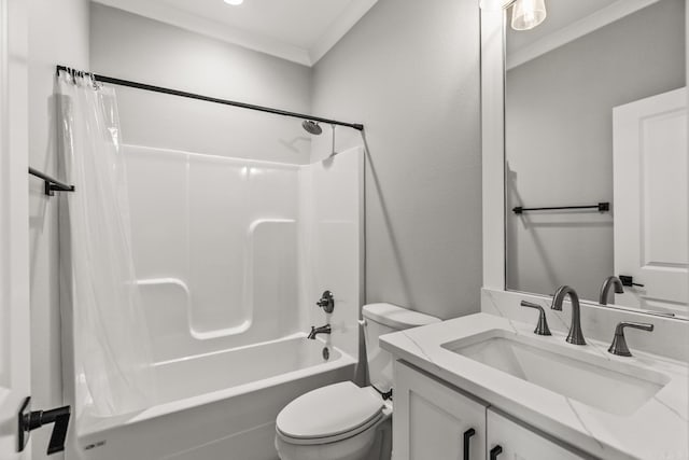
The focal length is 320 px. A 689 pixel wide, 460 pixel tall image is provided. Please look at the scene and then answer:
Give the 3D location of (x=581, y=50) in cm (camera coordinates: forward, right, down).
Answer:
(108, 80, -61)

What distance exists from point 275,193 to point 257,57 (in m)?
1.07

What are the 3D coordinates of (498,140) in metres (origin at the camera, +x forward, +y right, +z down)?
(1.29, 0.62, -0.36)

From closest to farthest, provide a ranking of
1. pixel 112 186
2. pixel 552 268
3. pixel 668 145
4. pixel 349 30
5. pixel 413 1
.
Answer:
pixel 668 145 < pixel 552 268 < pixel 112 186 < pixel 413 1 < pixel 349 30

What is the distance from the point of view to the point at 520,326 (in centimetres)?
113

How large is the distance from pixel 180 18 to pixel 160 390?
248 centimetres

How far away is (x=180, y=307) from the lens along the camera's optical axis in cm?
219

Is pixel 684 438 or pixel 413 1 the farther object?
pixel 413 1

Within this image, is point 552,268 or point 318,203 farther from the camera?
point 318,203

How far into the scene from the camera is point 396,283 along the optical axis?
1774 mm

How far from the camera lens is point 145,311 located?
6.86 feet

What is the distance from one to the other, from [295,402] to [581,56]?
175cm

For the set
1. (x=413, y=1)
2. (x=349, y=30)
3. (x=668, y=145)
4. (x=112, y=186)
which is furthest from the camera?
(x=349, y=30)

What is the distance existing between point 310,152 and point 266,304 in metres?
1.31

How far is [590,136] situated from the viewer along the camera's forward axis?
3.47 feet

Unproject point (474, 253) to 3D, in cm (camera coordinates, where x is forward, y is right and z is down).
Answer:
(137, 56, 10)

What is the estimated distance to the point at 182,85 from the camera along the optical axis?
2.25m

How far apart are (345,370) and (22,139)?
170 cm

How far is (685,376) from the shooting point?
29.6 inches

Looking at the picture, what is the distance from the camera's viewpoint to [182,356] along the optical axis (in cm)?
218

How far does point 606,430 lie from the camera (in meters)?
0.56

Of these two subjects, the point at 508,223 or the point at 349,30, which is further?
the point at 349,30

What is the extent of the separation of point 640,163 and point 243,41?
2.53 meters
